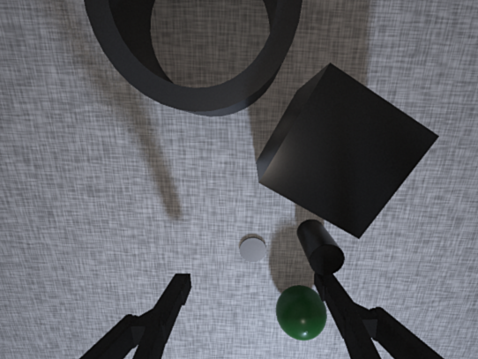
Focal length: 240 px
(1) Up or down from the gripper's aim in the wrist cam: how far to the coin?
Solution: 1.2cm up in the tool frame.
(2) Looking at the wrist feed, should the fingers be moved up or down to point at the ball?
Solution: Down, as the camera sees it.
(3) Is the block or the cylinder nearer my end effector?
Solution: The cylinder is the closer one.
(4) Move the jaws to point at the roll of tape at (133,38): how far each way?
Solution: Go 6.4cm to the left and 15.0cm up.
